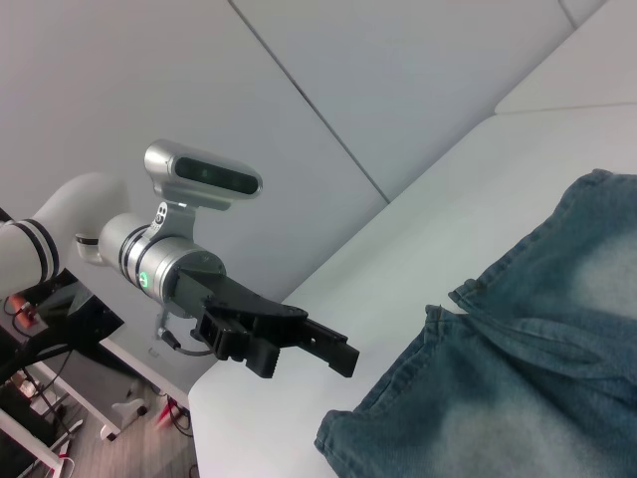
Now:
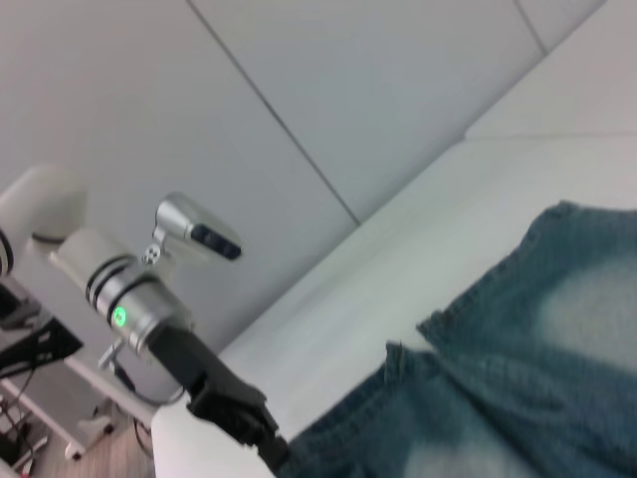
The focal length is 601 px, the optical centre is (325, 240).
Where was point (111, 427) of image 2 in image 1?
[145, 409]
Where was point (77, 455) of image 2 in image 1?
[111, 436]
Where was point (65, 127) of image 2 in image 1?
[105, 109]
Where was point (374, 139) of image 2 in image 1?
[404, 117]
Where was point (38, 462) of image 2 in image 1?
[74, 443]
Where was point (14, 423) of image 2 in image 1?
[50, 406]
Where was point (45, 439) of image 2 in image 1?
[80, 421]
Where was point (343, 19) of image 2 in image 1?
out of view
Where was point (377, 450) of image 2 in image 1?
[415, 409]
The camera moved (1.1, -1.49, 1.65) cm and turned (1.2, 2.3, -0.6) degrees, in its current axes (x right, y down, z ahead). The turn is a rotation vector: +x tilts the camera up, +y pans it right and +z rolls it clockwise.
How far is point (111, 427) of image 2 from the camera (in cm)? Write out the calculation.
Match in image 1: (145, 409)
Lens distortion: small
With the camera's turn undone = (145, 409) rotated by (-1.2, -2.3, 0.6) degrees = (115, 423)
Disparity in x = 115 − 111 = 4 px, too small to triangulate
Depth by eye ≈ 299.2 cm
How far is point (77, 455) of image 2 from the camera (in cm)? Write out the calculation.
Match in image 1: (111, 436)
Lens distortion: small
With the camera's turn undone = (111, 436) rotated by (-1.2, -2.3, 0.6) degrees = (80, 451)
Disparity in y = 451 − 455 = -4 px, too small to triangulate
Depth by eye ≈ 307.6 cm
